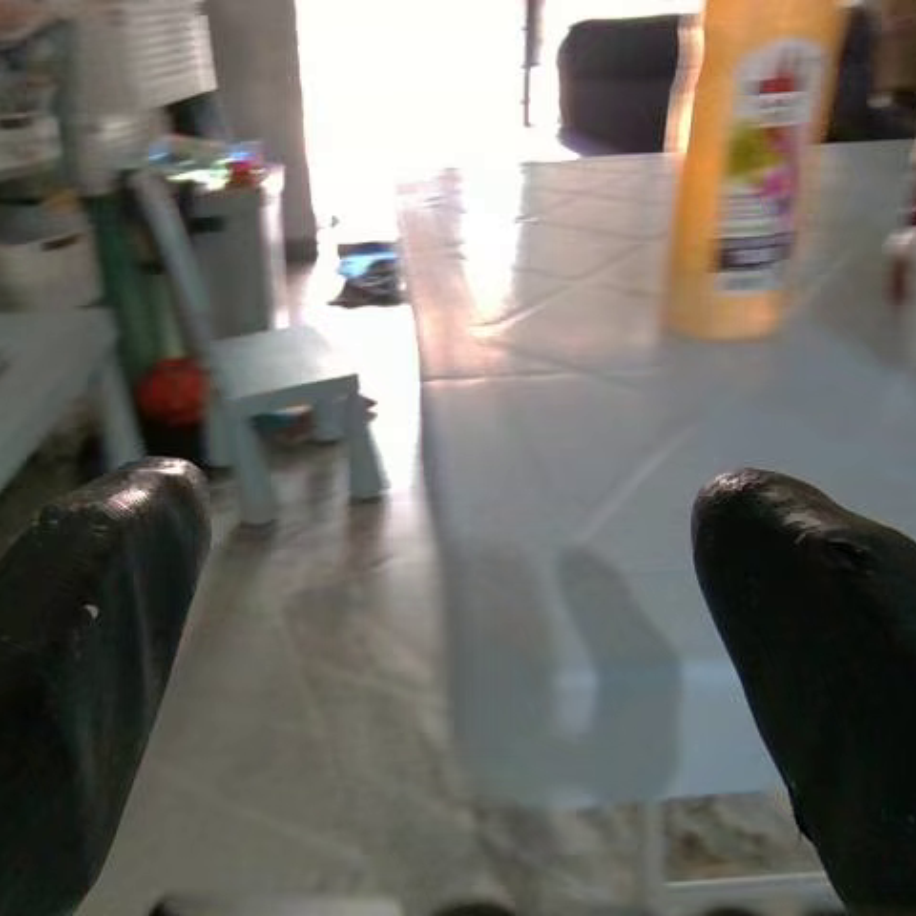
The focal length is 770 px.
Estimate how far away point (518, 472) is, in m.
0.250
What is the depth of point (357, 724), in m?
1.006
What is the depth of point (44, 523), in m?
0.074
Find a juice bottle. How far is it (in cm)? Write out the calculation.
Position in the image: (760, 100)
Edges: (684, 151), (800, 175)
Size in the image = sqrt((800 - 684)**2 + (175 - 151)**2) = 118 px
True size ~ 4.8 cm
Distance from the camera = focal length * true size / size in the image = 770 * 4.8 / 118 = 31.3 cm
